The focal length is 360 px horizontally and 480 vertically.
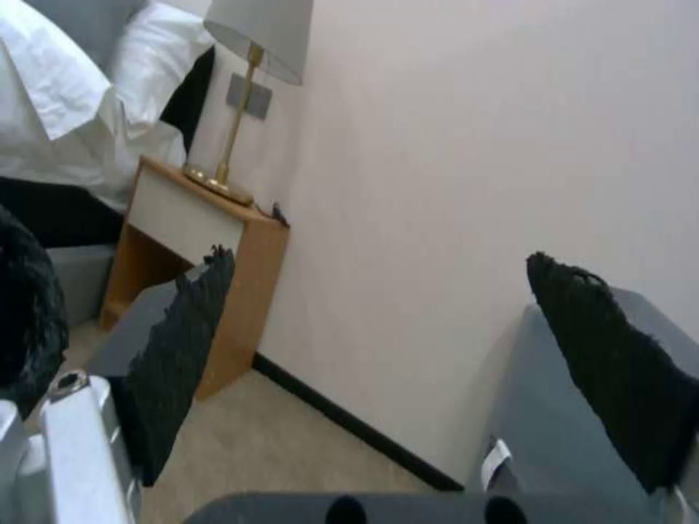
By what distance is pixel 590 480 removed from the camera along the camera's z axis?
3.082 ft

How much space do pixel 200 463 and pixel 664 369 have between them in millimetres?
953

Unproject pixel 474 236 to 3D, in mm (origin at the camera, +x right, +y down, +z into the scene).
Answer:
(420, -68, 1201)

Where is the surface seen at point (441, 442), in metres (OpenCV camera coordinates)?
(0.314, 0.465, 1.219)

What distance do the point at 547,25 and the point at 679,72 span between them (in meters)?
0.390

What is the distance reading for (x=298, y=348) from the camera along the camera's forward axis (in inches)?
52.21

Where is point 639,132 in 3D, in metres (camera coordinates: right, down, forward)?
(0.895, -0.302, 1.093)

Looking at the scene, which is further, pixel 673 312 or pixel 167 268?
pixel 167 268

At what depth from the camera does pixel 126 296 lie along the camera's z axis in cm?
115.9

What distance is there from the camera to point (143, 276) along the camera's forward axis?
1.214 meters

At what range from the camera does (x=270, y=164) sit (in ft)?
4.492

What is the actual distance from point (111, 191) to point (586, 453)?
1448mm

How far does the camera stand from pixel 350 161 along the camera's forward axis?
130.0cm

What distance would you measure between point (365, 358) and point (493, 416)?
0.439m

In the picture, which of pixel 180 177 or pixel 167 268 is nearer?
pixel 180 177

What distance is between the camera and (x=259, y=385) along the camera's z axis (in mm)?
1269

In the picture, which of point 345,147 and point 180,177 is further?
point 345,147

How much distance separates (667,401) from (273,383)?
1331mm

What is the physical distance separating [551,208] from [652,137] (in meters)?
0.321

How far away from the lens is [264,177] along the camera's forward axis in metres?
1.374

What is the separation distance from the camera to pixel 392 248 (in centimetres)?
126.2
